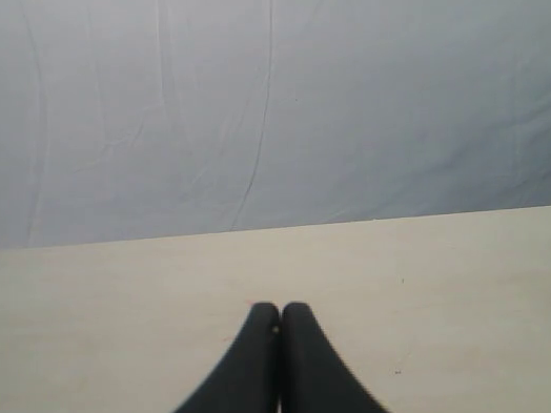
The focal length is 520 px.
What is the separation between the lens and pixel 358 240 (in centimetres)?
66.0

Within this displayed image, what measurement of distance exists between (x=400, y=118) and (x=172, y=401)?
1.797 feet

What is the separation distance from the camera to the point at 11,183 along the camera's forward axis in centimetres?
81.7

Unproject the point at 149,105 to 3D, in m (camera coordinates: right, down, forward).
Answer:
(-0.192, -0.154, 0.791)

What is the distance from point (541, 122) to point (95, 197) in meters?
0.698

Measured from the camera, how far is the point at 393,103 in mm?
787

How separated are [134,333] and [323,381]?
0.461 m

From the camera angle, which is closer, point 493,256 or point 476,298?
point 476,298

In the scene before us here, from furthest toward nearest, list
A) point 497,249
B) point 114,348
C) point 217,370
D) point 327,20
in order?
point 327,20, point 497,249, point 114,348, point 217,370

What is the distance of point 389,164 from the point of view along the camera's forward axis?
0.813 m

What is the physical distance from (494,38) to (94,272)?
64.3 centimetres

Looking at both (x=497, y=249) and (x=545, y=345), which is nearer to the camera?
(x=545, y=345)

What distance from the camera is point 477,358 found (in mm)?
439

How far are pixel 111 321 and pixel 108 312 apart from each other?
0.018 m

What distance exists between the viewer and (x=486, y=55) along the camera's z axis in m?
0.765

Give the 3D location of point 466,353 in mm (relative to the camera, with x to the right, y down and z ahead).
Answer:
(163, 125, 445)

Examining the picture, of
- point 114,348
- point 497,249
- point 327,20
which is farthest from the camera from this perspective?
point 327,20

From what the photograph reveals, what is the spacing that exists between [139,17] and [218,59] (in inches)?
5.00

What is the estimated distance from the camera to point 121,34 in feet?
2.509

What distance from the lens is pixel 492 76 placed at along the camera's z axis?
77.2 centimetres

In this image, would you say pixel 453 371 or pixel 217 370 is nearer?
pixel 217 370

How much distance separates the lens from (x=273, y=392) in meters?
0.088

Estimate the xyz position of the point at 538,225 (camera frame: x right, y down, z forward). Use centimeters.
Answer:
(33.1, 2.4, 65.6)
